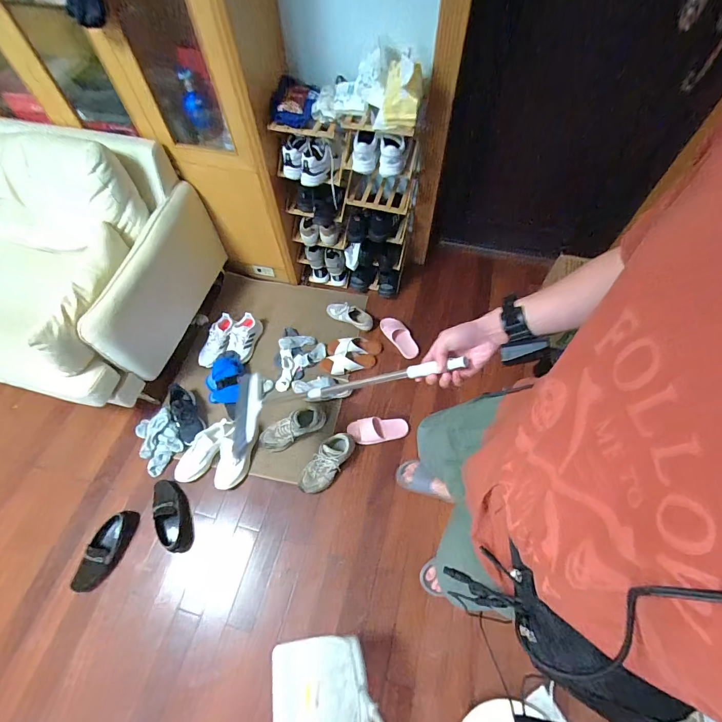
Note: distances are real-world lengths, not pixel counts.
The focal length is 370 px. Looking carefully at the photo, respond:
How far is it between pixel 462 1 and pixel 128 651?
8.395 ft

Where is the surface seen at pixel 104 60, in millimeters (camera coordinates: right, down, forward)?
(-910, -1067, 1298)

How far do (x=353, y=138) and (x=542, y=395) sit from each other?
58.05 inches

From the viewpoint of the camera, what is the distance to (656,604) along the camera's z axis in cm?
22.2

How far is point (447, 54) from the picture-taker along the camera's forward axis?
4.561ft

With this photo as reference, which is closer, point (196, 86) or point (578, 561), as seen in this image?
point (578, 561)

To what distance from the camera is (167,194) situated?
1653 millimetres

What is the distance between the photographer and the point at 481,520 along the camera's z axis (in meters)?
0.535

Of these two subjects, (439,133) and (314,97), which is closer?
(314,97)

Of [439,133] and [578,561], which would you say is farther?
[439,133]

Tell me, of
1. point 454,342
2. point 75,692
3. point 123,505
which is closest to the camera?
point 454,342

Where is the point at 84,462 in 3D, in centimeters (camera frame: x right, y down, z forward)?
(-127.3, 46.7, 168.3)

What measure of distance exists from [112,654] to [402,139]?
6.968ft

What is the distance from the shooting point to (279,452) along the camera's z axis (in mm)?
1592

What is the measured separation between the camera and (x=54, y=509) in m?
1.557

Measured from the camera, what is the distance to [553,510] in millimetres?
338

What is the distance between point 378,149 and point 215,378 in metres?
1.208

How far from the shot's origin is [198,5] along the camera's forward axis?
1.022 m

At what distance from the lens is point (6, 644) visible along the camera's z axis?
130.4 cm

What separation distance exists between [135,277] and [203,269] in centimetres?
36.5

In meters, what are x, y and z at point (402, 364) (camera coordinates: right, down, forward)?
(0.209, 0.019, 1.825)

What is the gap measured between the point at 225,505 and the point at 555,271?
1.825m

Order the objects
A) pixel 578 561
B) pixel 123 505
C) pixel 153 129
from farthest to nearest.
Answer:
pixel 123 505 → pixel 153 129 → pixel 578 561
